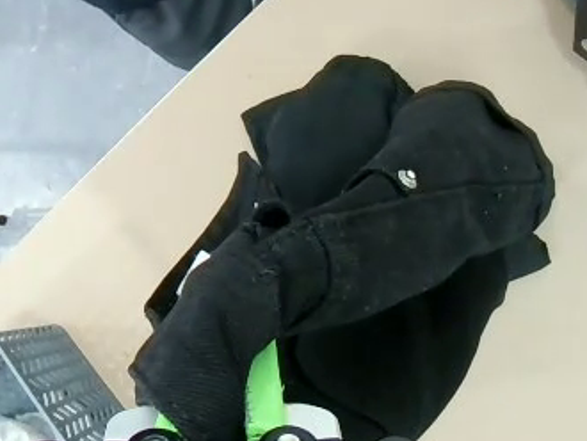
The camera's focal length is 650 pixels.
In this image, the depth of the surface at column 570, row 427 is roughly 553 mm.
Depth comparison of the surface at column 232, row 102 and the surface at column 9, row 16: the farther is the surface at column 9, row 16.
Straight-line distance, the surface at column 9, row 16 to the surface at column 328, row 139: 1501 mm.
